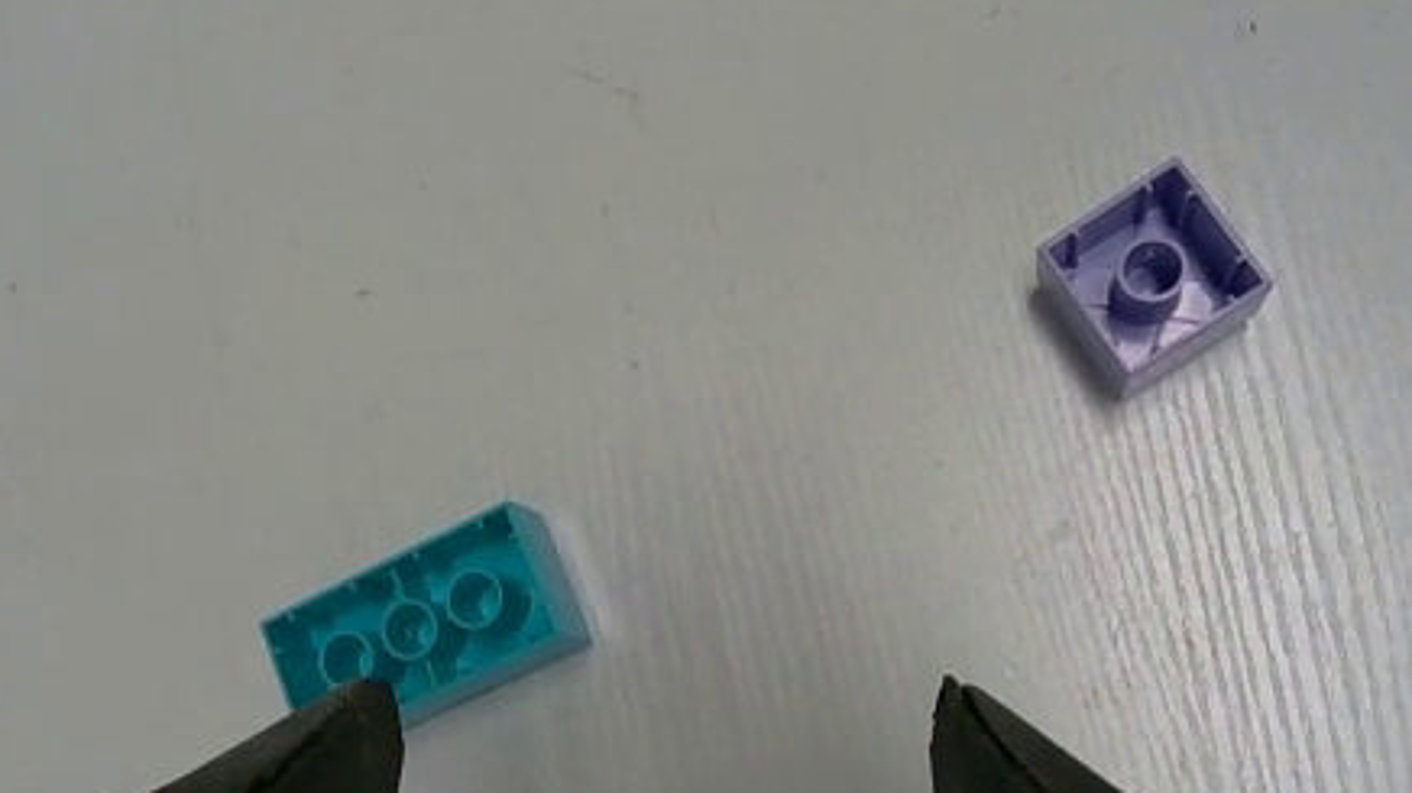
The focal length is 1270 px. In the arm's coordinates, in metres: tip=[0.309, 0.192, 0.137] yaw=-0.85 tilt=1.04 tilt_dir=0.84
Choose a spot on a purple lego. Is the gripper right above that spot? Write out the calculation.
Purple lego: pixel (1151, 276)
Going straight down, the gripper lands at: (807, 729)
Gap right in the image ≈ 0.072 m
Gap up in the image ≈ 0.090 m
Image right, in the arm's axes = (cos(yaw), sin(yaw)) = (cos(-0.85), sin(-0.85)) = (0.660, -0.751)
Image up, in the arm's axes = (-sin(yaw), cos(yaw)) = (0.751, 0.660)
Move = gap right · image right + gap up · image up = 0.072 · (0.660, -0.751) + 0.090 · (0.751, 0.660) = (0.115, 0.005) m
New position = tip + move = (0.309, 0.192) + (0.115, 0.005) = (0.424, 0.197) m
Distance to move = √(0.115² + 0.005²) = 0.115 m
Lined up (within 0.02 m)? 0.115 ≥ 0.02, so no
